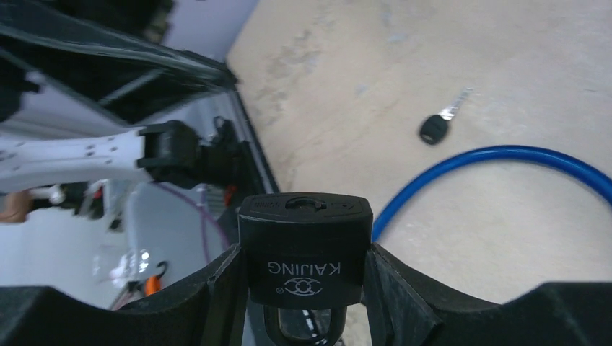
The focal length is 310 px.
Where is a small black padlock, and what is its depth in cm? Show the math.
Location: (304, 230)
Endpoints: (306, 193), (306, 308)
Apparent size = 308 - 193 = 115 px
Real size ≈ 4.9 cm
Distance from the camera = focal length · real size / apparent size = 310 · 4.9 / 115 = 13.2 cm
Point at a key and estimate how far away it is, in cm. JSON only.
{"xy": [434, 127], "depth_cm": 30.1}
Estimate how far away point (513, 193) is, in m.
0.252
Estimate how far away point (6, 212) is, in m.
1.091
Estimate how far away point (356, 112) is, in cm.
38.2
